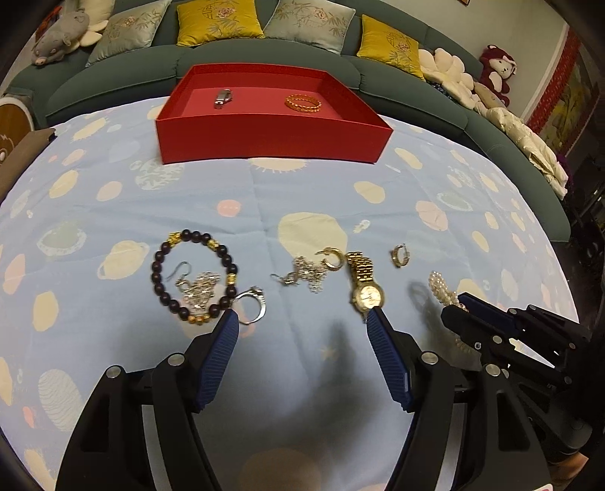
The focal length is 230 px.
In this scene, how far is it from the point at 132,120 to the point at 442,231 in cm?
42.4

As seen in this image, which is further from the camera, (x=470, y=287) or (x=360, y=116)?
(x=360, y=116)

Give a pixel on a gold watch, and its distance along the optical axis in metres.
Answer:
(367,295), 0.153 metres

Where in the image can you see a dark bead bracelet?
[157,264]

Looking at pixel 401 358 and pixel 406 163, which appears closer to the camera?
pixel 401 358

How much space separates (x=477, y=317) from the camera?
117mm

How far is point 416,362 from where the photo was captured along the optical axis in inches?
2.88

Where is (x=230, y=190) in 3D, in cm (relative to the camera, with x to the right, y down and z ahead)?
(-6.2, -5.3, 18.6)

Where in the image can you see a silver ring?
(253,306)

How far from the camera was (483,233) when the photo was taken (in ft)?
0.815

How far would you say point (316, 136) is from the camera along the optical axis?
208 millimetres

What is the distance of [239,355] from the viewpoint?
0.121 m

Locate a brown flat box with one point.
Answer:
[23,159]

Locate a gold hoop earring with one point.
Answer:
(333, 259)

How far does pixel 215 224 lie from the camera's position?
16.4cm

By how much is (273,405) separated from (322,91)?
45.7 cm

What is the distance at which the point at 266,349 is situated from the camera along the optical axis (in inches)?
4.99

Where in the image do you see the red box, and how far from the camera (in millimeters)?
(272, 140), 201 millimeters

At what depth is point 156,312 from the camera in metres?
0.120

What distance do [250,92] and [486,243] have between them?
1.383 ft

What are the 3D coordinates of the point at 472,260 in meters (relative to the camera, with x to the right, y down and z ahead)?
(0.186, 0.007, 0.211)

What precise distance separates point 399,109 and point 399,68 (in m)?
0.404

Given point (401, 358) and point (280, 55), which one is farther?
point (280, 55)
